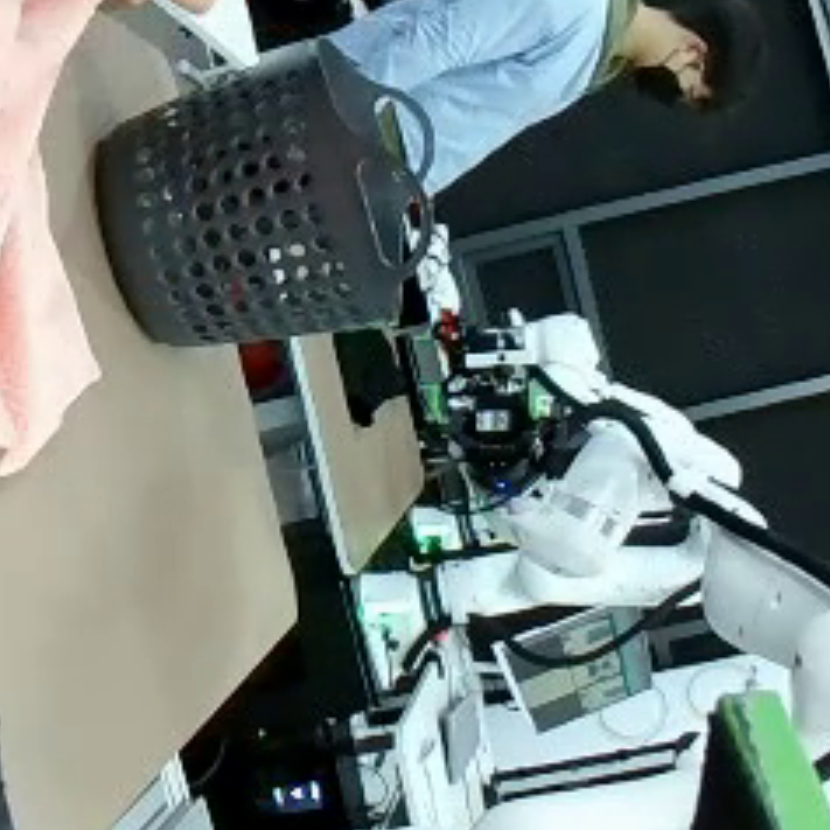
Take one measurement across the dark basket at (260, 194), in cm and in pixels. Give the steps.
True span ≈ 20.5 cm
Edge pixels: (252, 72), (287, 336)
Span in pixels = sqrt((287 - 252)^2 + (336 - 72)^2) = 266 px
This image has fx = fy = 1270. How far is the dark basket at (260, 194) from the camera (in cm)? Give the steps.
Depth = focal length * true span / span in pixels = 1270 * 20.5 / 266 = 97.9 cm
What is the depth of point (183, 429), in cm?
105.1
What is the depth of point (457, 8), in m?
2.25
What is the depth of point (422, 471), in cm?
306.6
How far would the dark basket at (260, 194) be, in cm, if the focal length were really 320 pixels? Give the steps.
Depth = focal length * true span / span in pixels = 320 * 20.5 / 266 = 24.7 cm
